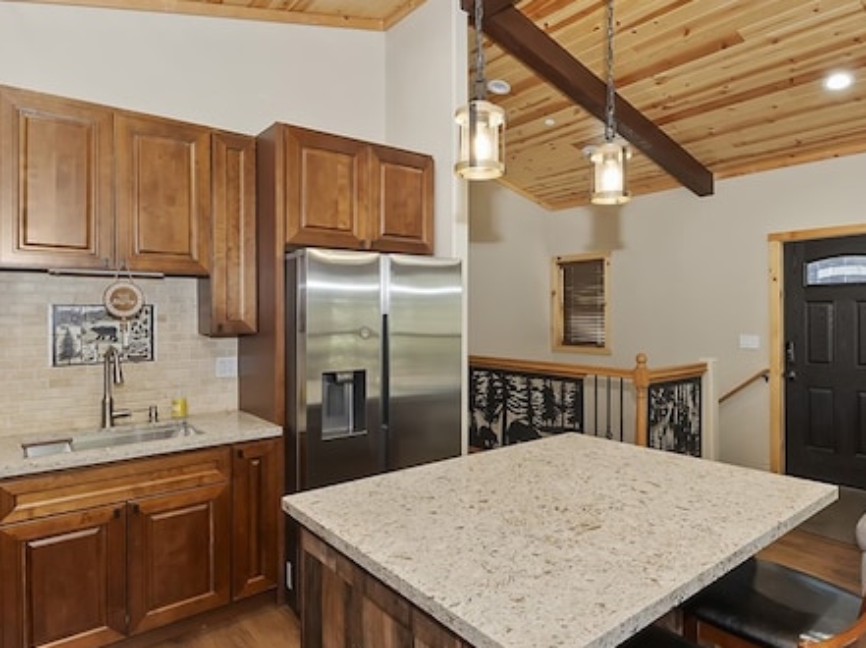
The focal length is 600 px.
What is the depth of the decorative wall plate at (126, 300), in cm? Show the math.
Endpoints: (102, 300), (144, 300)
Actual size ≈ 19.1 cm
Size in pixels = 144 - 102 = 42 px
Distance from the camera = focal length × actual size / size in pixels = 600 × 19.1 / 42 = 272.9 cm
